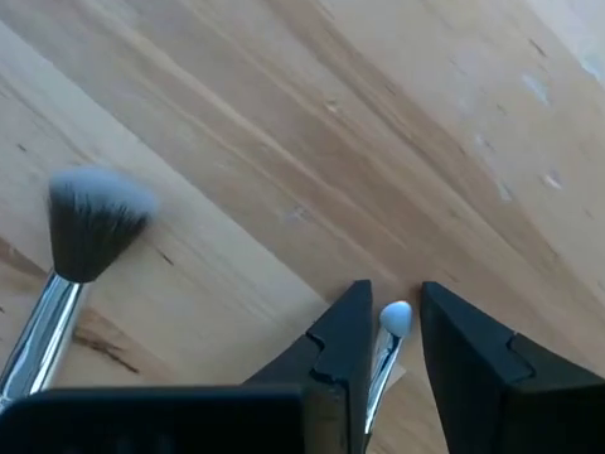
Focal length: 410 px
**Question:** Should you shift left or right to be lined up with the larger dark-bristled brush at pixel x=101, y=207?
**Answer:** Should be left.

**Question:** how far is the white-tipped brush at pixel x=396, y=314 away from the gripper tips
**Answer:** 0.5 cm from the fingertips.

